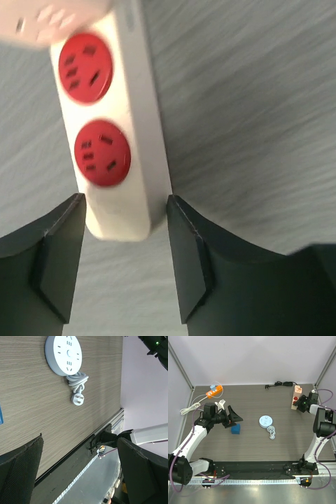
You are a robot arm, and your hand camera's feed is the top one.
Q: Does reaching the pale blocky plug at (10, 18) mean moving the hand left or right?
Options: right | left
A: left
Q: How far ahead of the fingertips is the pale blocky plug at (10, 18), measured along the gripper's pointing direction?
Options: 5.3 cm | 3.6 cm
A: 3.6 cm
